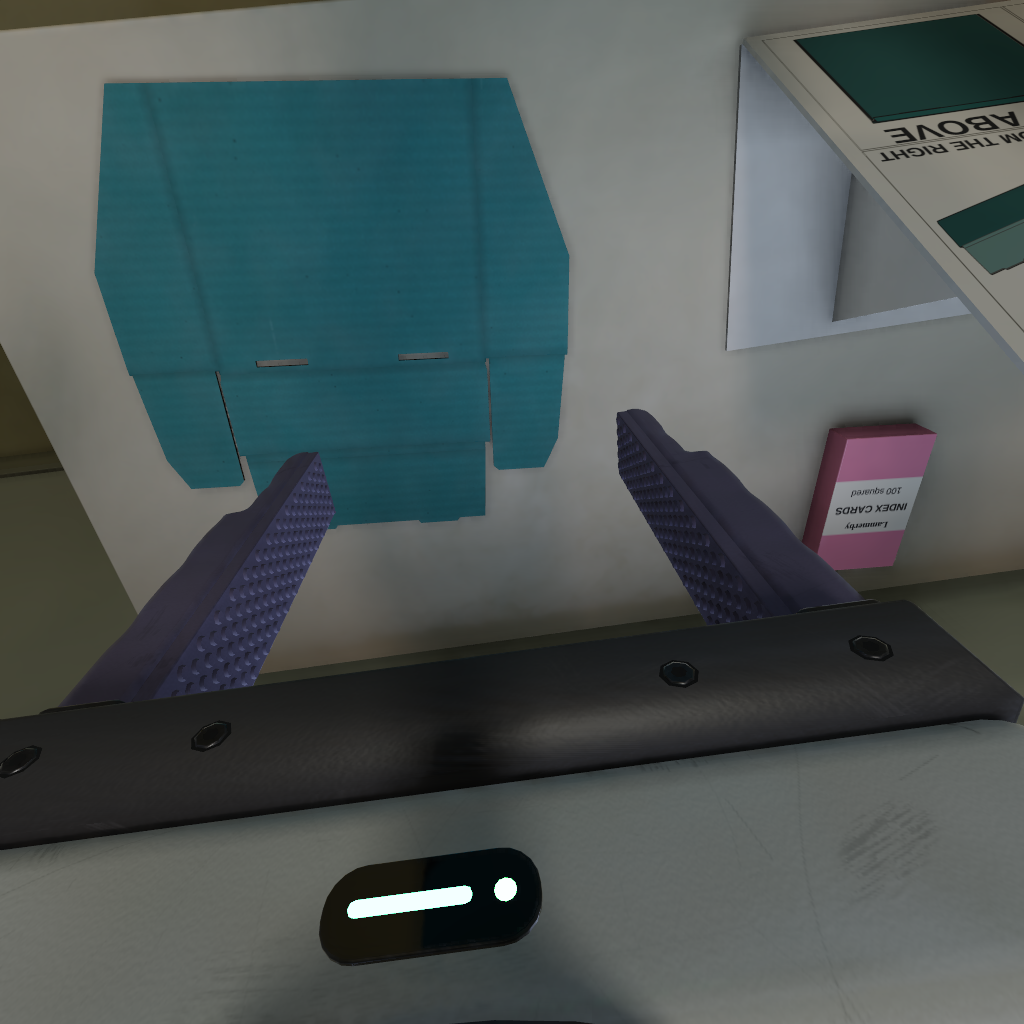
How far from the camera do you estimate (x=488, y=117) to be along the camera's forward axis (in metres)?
0.365

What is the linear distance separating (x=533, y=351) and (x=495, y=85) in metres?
0.165

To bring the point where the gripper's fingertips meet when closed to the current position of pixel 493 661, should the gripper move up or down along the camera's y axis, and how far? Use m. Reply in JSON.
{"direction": "down", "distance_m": 0.038}

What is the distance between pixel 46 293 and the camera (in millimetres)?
390

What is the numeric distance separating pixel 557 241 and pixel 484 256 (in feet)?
0.170

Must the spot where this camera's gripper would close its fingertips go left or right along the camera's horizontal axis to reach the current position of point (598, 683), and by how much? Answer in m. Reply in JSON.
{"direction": "right", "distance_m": 0.025}

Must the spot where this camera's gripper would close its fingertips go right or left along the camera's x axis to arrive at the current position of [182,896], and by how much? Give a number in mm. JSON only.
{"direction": "left", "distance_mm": 16}

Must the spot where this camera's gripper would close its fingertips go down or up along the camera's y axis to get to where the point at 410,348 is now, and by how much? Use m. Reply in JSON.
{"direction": "up", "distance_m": 0.103}

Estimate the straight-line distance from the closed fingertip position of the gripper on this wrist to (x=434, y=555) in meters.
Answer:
0.318

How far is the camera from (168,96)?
345 millimetres

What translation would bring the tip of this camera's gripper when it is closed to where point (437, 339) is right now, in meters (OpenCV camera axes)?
(-0.041, -0.109, 0.219)

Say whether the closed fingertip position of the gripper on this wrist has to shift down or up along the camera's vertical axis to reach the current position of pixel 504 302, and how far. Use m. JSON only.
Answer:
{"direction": "up", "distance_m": 0.133}

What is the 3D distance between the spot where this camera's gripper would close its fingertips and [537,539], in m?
0.316

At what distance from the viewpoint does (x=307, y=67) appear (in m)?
0.348

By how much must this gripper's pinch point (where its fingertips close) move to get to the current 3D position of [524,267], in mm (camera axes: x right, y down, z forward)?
(23, -155, 201)

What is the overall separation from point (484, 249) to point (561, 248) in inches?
2.12

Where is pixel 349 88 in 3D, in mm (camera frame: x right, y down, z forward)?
(-99, -257, 352)

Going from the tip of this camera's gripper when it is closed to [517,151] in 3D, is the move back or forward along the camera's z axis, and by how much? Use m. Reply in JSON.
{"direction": "forward", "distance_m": 0.168}

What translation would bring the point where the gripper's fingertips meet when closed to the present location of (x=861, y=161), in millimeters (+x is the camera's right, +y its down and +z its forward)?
(183, -152, 73)

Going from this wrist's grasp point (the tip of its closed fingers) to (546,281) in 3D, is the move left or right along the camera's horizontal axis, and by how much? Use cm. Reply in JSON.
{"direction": "right", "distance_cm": 3.9}
